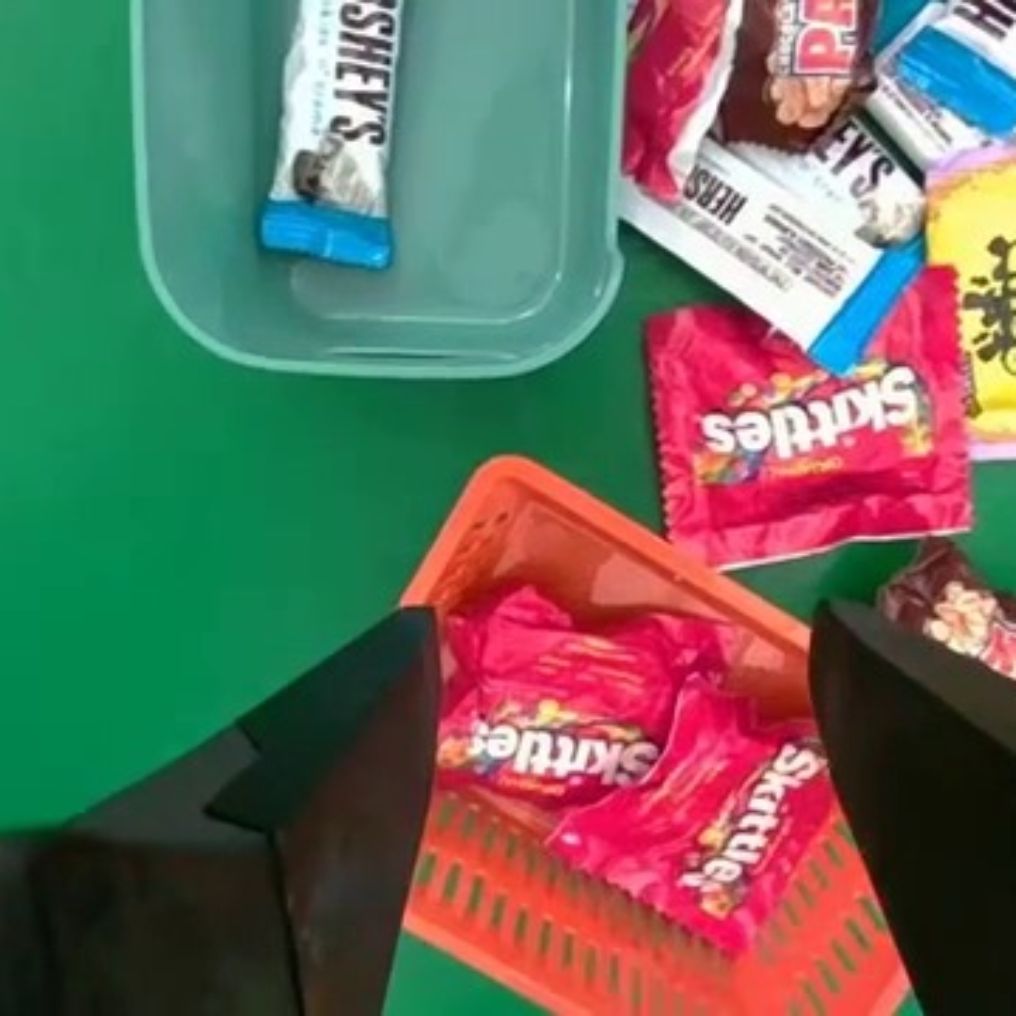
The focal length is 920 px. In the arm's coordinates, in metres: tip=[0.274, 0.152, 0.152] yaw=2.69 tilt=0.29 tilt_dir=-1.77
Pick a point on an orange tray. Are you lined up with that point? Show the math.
Orange tray: at (526, 918)
Going straight down, the gripper lands at: (609, 554)
Gap right in the image ≈ -0.020 m
Gap up in the image ≈ -0.101 m
Image right, in the arm's axes = (cos(yaw), sin(yaw)) = (cos(2.69), sin(2.69)) = (-0.900, 0.436)
Image up, in the arm's axes = (-sin(yaw), cos(yaw)) = (-0.436, -0.900)
Move = gap right × image right + gap up × image up = -0.020 × (-0.900, 0.436) + (-0.101) × (-0.436, -0.900) = (0.062, 0.082) m
Goal = tip + move = (0.274, 0.152) + (0.062, 0.082) = (0.336, 0.234) m
Distance to move = √(0.062² + 0.082²) = 0.103 m
Lined up (within 0.02 m)? 0.103 ≥ 0.02, so no
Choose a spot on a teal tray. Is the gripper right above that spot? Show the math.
Teal tray: at (495, 292)
Going straight down, the gripper lands at: (609, 554)
Gap right in the image ≈ -0.031 m
Gap up in the image ≈ 0.066 m
Image right, in the arm's axes = (cos(yaw), sin(yaw)) = (cos(2.69), sin(2.69)) = (-0.900, 0.436)
Image up, in the arm's axes = (-sin(yaw), cos(yaw)) = (-0.436, -0.900)
Move = gap right × image right + gap up × image up = -0.031 × (-0.900, 0.436) + 0.066 × (-0.436, -0.900) = (-0.001, -0.073) m
Goal = tip + move = (0.274, 0.152) + (-0.001, -0.073) = (0.273, 0.079) m
Distance to move = √((-0.001)² + (-0.073)²) = 0.073 m
Lined up (within 0.02 m)? 0.073 ≥ 0.02, so no
